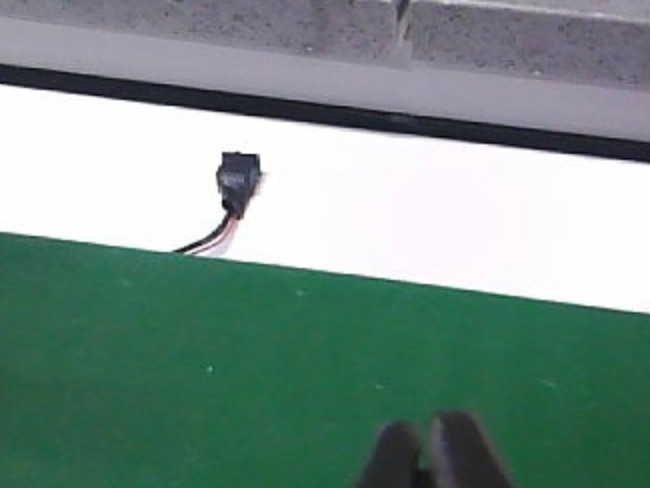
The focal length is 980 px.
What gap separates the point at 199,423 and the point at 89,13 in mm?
289

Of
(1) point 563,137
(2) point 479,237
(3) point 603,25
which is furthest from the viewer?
(1) point 563,137

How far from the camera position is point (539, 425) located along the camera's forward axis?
341mm

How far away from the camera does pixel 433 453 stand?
0.336ft

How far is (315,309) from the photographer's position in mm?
385

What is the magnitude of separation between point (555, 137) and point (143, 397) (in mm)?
297

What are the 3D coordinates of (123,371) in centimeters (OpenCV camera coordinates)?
(-7.3, 4.6, 37.1)

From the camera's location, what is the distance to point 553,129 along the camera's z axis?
1.807ft

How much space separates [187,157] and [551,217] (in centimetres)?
20.7

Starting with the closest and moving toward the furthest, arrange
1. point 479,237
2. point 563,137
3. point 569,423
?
point 569,423
point 479,237
point 563,137

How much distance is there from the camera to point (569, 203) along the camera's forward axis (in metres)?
0.517

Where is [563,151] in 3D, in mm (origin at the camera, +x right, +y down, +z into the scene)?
(135, -53, 548)

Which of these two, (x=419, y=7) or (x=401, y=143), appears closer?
(x=419, y=7)

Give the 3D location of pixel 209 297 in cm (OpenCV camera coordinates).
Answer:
(-4.5, 2.1, 39.3)

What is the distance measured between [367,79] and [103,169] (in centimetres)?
15.5

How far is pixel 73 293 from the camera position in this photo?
39.9 cm

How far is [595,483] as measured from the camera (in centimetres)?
32.5

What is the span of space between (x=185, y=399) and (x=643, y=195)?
0.930ft

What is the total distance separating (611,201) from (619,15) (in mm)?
100

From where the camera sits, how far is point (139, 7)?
541mm

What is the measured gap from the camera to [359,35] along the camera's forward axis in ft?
1.678

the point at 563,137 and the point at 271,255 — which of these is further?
the point at 563,137

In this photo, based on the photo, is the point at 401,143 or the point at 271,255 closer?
the point at 271,255
